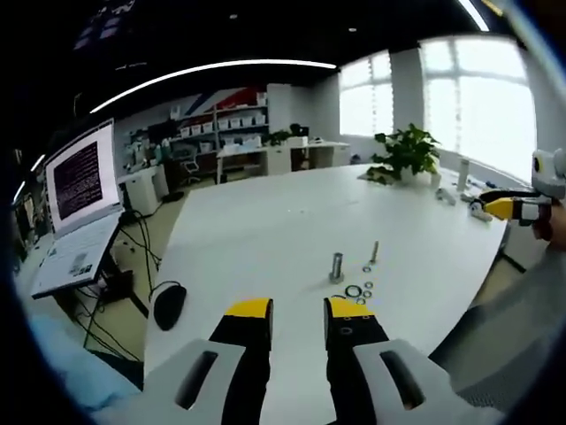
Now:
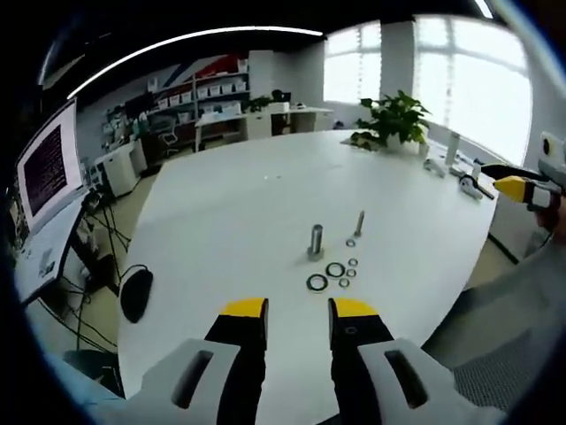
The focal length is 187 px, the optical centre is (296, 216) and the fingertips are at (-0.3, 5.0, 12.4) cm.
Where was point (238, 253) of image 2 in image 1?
[266, 277]
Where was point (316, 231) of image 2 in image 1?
[336, 258]
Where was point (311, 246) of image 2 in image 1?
[332, 271]
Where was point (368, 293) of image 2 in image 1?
[381, 311]
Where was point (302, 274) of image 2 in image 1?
[323, 295]
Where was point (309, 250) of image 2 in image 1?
[330, 275]
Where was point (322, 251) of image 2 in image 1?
[342, 275]
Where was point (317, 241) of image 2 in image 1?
[338, 267]
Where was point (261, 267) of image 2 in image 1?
[287, 289]
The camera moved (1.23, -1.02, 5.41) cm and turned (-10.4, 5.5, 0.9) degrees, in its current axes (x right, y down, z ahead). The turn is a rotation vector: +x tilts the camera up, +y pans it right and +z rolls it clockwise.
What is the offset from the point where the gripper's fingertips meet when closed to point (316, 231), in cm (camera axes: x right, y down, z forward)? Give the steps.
Same point in image 1: (336, 258)
Lens distortion: small
With the camera's turn undone = (336, 258) rotated by (10.4, -5.5, -0.9) degrees = (317, 223)
Disparity in y = 223 - 231 = -8 px, too small to triangulate
Depth by eye ≈ 29.9 cm
Right of the camera = (x - centre x) × depth / focal length = (316 - 296) × 29.9 / 187 = 3.2 cm
Down from the camera = (y - centre y) × depth / focal length = (231 - 216) × 29.9 / 187 = 2.4 cm
Offset = (right, down, depth) - fingertips = (3.2, 2.4, 29.9) - (-0.3, 5.0, 12.4) = (3.5, -2.6, 17.5) cm
Between the fingers? no
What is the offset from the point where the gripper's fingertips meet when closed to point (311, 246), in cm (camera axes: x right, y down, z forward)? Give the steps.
Same point in image 1: (332, 271)
Lens distortion: too large to triangulate
Depth by eye ≈ 32.4 cm
Right of the camera = (x - centre x) × depth / focal length = (311 - 296) × 32.4 / 187 = 2.6 cm
Down from the camera = (y - centre y) × depth / focal length = (246 - 216) × 32.4 / 187 = 5.2 cm
Offset = (right, down, depth) - fingertips = (2.6, 5.2, 32.4) - (-0.3, 5.0, 12.4) = (2.9, 0.2, 20.0) cm
Between the fingers? no
